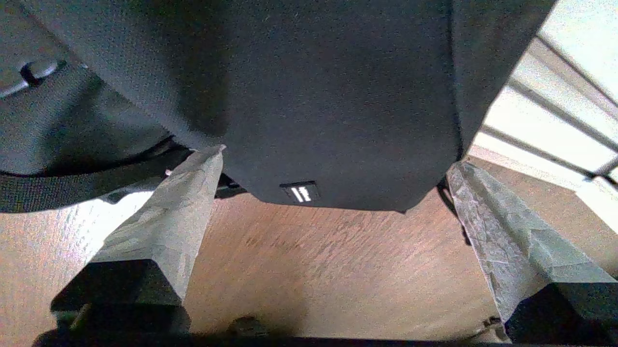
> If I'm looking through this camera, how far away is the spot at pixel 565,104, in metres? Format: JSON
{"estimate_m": 0.303}
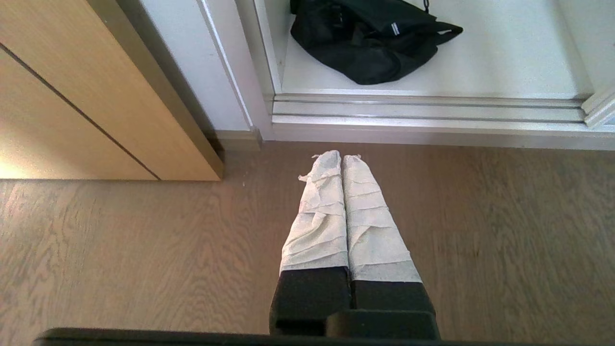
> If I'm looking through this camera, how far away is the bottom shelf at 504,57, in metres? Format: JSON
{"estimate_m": 0.808}
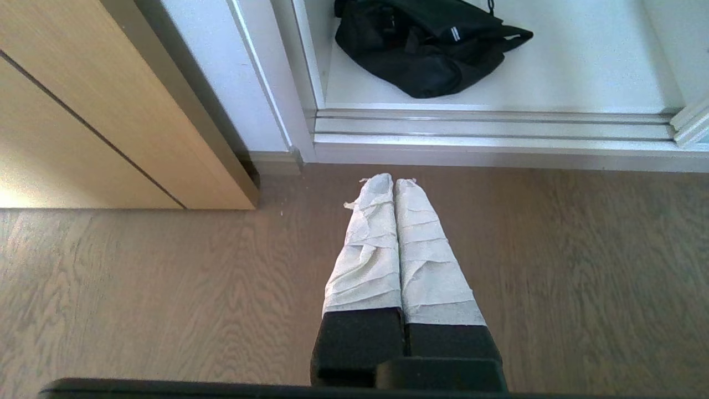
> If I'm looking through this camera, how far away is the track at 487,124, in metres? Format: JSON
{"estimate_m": 0.765}
